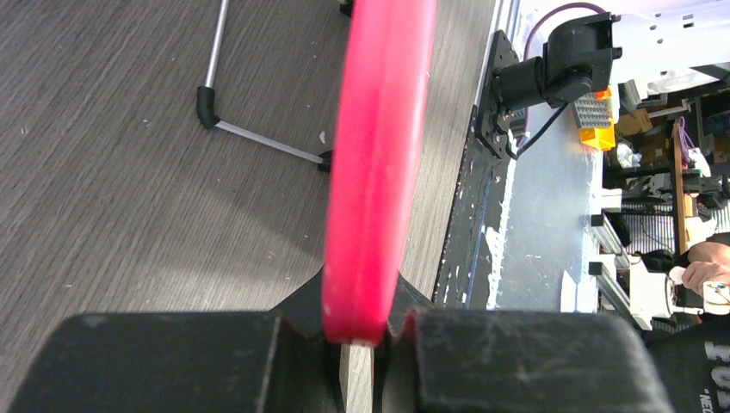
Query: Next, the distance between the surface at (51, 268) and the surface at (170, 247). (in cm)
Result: 5.5 centimeters
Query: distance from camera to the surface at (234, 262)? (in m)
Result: 0.246 meters
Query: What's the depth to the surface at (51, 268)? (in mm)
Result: 180 millimeters
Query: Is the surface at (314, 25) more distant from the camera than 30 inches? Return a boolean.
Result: False
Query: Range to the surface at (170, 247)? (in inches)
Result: 8.6 inches
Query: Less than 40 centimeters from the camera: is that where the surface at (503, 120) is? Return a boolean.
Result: False
